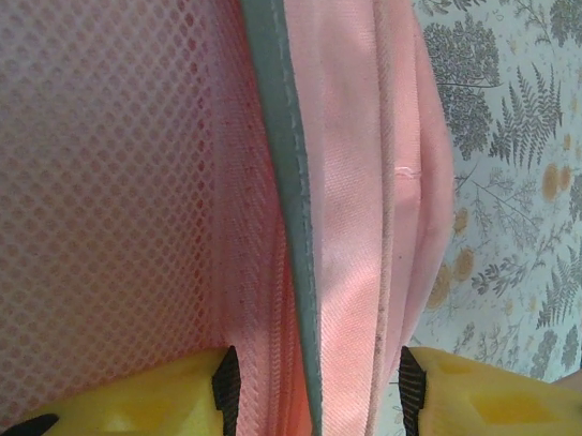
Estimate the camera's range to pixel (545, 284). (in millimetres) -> 448
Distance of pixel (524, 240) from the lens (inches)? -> 15.9
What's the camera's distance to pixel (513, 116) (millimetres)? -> 361
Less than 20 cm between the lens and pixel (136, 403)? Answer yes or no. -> Yes.
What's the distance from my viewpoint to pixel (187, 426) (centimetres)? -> 6.3
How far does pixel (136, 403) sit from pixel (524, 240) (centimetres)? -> 42.0
